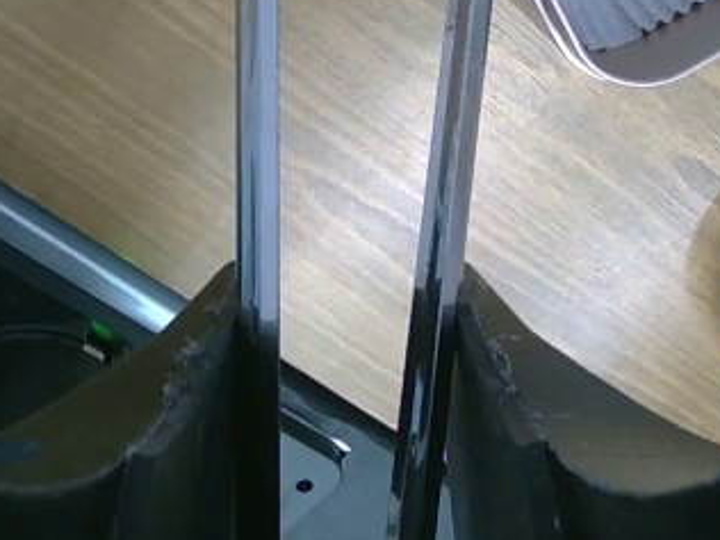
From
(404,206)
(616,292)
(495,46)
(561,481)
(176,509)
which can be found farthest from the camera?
(616,292)

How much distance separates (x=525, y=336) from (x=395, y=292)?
7.20 inches

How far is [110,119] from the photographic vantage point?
24.9cm

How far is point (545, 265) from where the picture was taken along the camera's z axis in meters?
0.292

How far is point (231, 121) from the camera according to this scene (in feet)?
0.833

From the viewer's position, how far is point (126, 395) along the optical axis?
3.61 inches

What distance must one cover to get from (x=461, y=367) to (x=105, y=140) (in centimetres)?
16.8

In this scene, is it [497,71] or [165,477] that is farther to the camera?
[497,71]

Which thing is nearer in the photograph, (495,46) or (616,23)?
(616,23)

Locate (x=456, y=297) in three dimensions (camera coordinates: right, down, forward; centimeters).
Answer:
(1.4, 0.4, 12.7)

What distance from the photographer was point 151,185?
0.857 feet

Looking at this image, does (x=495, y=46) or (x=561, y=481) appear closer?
(x=561, y=481)

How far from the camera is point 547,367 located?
9.9 centimetres

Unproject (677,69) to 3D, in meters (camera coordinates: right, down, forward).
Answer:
(0.072, -0.046, 0.198)

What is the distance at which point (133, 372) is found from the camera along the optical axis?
9.9cm

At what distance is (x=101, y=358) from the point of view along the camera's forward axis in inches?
10.65

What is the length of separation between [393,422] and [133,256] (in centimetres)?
11.0

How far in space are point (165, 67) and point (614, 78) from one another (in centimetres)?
12.1

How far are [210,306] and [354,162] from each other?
0.149 meters

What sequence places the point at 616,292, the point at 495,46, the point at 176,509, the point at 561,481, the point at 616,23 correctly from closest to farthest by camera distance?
the point at 561,481 → the point at 176,509 → the point at 616,23 → the point at 495,46 → the point at 616,292

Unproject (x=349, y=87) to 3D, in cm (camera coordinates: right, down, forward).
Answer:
(-0.3, -5.2, 25.2)

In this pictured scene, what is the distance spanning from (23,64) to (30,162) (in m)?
0.030

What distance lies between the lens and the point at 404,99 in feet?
0.839
